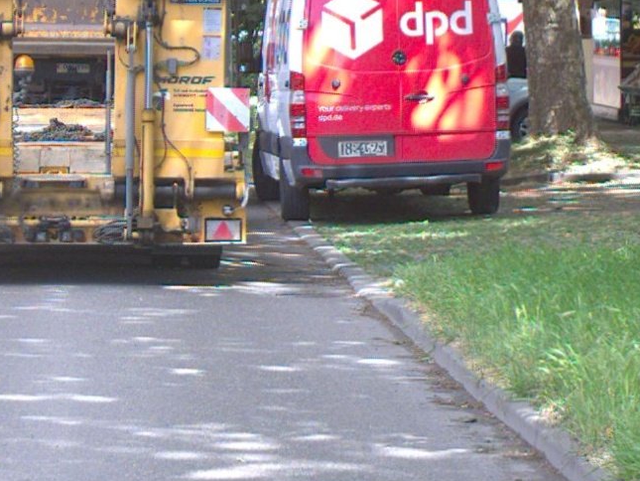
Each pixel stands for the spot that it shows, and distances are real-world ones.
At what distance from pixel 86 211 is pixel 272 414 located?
7.50 m

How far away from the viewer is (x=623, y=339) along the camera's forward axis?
47.7 feet

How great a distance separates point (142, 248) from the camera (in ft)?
72.0

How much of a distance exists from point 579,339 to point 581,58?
941 inches

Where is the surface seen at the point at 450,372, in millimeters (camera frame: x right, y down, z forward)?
(638, 637, 16756)

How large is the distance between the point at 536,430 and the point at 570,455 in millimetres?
1198

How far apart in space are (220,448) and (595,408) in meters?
1.51

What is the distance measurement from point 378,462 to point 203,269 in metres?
10.7

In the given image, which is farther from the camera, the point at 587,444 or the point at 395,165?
the point at 395,165

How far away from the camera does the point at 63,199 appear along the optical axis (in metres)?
21.9

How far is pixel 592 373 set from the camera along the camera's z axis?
13360 mm

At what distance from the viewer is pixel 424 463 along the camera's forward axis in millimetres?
13123

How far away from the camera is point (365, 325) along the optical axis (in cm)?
1975

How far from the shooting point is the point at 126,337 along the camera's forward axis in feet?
60.7

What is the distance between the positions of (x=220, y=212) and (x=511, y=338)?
21.3 ft

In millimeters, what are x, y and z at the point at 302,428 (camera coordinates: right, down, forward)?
(-74, 779, 14241)

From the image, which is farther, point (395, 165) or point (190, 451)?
point (395, 165)

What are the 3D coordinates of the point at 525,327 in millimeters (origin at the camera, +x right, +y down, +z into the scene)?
(945, 399, 15838)

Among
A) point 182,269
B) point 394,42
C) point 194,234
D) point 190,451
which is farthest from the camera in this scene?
point 394,42

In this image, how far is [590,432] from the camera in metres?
13.0

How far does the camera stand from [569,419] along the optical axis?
13614mm

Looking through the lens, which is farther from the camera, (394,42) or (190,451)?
(394,42)

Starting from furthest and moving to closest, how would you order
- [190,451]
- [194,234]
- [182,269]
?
[182,269] > [194,234] > [190,451]
